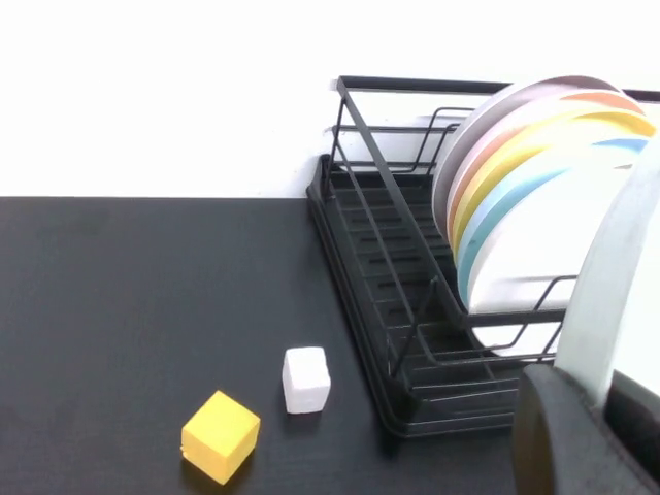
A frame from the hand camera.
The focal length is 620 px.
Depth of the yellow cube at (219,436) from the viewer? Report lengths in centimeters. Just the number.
40.6

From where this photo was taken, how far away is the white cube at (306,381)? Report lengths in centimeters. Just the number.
45.5

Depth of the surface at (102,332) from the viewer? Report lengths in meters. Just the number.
0.501

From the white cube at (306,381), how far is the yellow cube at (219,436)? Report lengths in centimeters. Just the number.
7.8

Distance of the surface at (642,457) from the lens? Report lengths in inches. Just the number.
3.5

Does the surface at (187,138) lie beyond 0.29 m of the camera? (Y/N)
Y

